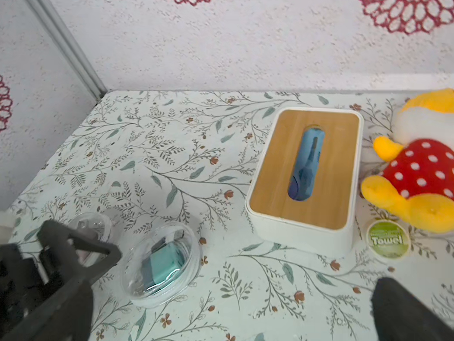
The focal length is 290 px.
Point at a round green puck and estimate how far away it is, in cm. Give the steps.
Position in the image: (388, 239)
Edges: (382, 257), (394, 222)
Size in the image = sqrt((394 - 382)^2 + (257 - 222)^2) = 37 px
True size ≈ 4.2 cm
Depth = focal length * true size / size in the image = 290 * 4.2 / 37 = 32.9 cm
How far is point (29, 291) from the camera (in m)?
0.21
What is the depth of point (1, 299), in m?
0.21
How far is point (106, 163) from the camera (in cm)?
57.7
